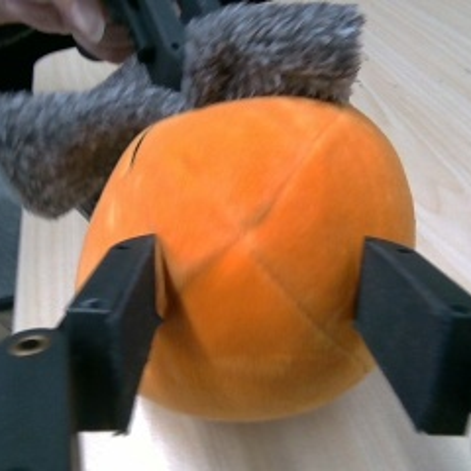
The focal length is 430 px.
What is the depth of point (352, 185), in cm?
9.9
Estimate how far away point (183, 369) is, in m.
0.099
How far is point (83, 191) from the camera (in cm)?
16.3
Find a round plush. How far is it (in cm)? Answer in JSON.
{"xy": [260, 181], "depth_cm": 9.3}
